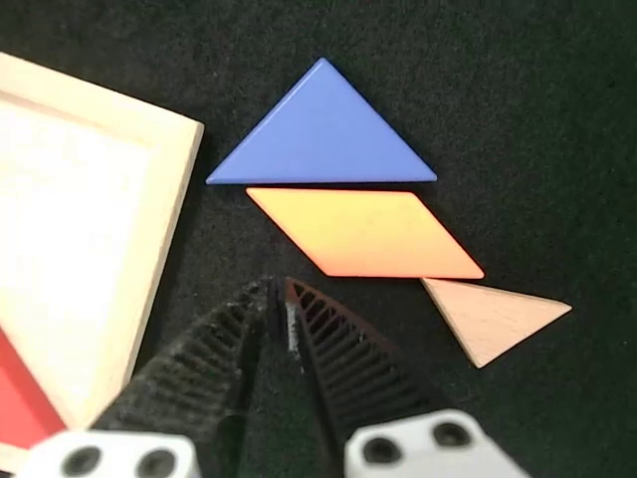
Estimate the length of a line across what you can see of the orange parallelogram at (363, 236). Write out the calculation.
True size ≈ 2.6 cm
Endpoints: (363, 276), (365, 190)
Size in the image = √((365 - 363)² + (276 - 190)²) = 86 px
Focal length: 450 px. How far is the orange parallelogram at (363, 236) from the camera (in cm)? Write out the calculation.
Depth = focal length × true size / size in the image = 450 × 2.6 / 86 = 13.6 cm
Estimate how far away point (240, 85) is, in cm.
13.4
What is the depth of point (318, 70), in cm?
12.7
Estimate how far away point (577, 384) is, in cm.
15.5
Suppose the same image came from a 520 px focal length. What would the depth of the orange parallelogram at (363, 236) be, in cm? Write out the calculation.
Depth = focal length × true size / size in the image = 520 × 2.6 / 86 = 15.7 cm
